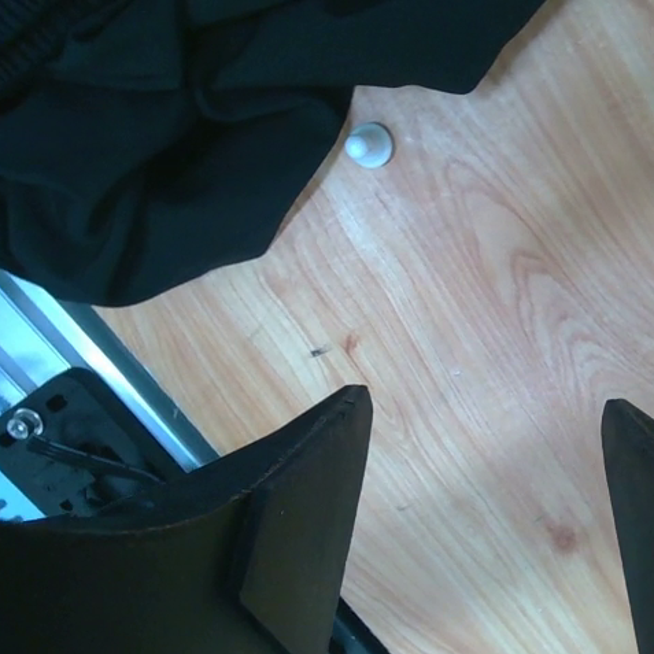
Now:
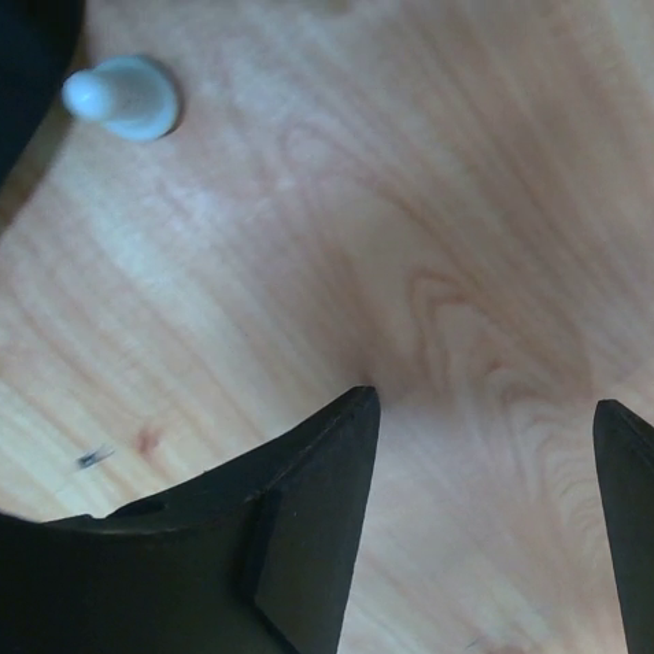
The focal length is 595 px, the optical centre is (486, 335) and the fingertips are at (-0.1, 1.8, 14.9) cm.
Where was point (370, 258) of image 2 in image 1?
[490, 241]
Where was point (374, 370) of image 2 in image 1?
[487, 311]
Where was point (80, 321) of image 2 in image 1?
[325, 267]
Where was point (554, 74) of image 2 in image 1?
[609, 133]
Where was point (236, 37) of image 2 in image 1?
[426, 112]
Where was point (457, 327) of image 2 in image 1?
[540, 289]
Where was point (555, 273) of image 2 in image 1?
[607, 258]
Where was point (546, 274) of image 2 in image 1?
[601, 259]
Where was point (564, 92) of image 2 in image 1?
[615, 144]
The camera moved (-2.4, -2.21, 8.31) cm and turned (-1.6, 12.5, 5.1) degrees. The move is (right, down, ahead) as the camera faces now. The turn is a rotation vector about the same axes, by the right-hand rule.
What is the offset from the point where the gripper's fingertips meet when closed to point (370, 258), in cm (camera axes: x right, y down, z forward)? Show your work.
Same point in image 1: (490, 241)
Lens distortion: small
Without the rotation = (490, 241) rotated by (1.6, -12.5, -5.1) degrees = (349, 227)
Shift in y = 227 - 258 = -31 px
Pixels from centre = 227 - 335 = -108 px
Depth = (focal length * move down - pixels from centre * move ahead) / shift = (595 * (-2.21) - (-108) * 8.31) / (-31) = (-1314.95 - (-897.48)) / (-31) = -417.47 / (-31) = 13.5 cm
Right of the camera = (x - centre x) * depth / focal length = (370 - 486) * 13.5 / 595 = -2.6 cm
Down from the camera = (y - centre y) * depth / focal length = (258 - 335) * 13.5 / 595 = -1.7 cm
From the fingertips = (right, down, depth) - fingertips = (-2.6, -1.7, 13.5) - (-0.1, 1.8, 14.9) = (-2.5, -3.5, -1.4) cm
Would closing now pinch that exact spot? no
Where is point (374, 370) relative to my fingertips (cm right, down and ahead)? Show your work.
Same point in image 1: (487, 311)
Lens distortion: small
Without the rotation = (487, 311) rotated by (1.6, -12.5, -5.1) degrees = (352, 299)
Shift in y = 299 - 370 = -71 px
Pixels from centre = 299 - 335 = -36 px
Depth = (focal length * move down - pixels from centre * move ahead) / shift = (595 * (-2.21) - (-36) * 8.31) / (-71) = (-1314.95 - (-299.16)) / (-71) = -1015.79 / (-71) = 14.3 cm
Right of the camera = (x - centre x) * depth / focal length = (374 - 486) * 14.3 / 595 = -2.7 cm
Down from the camera = (y - centre y) * depth / focal length = (370 - 335) * 14.3 / 595 = 0.8 cm
From the fingertips = (right, down, depth) - fingertips = (-2.7, 0.8, 14.3) - (-0.1, 1.8, 14.9) = (-2.6, -1.0, -0.6) cm
Would closing now pinch that exact spot? maybe
